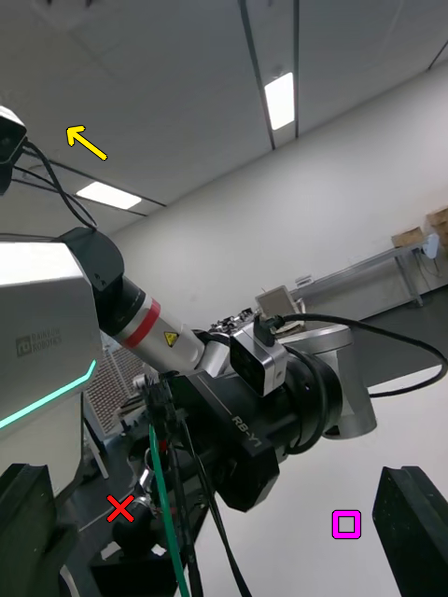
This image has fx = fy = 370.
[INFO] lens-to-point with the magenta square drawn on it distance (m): 0.64
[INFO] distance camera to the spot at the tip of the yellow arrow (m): 2.87
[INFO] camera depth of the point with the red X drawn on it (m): 2.65
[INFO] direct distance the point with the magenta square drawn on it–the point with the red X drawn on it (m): 2.49
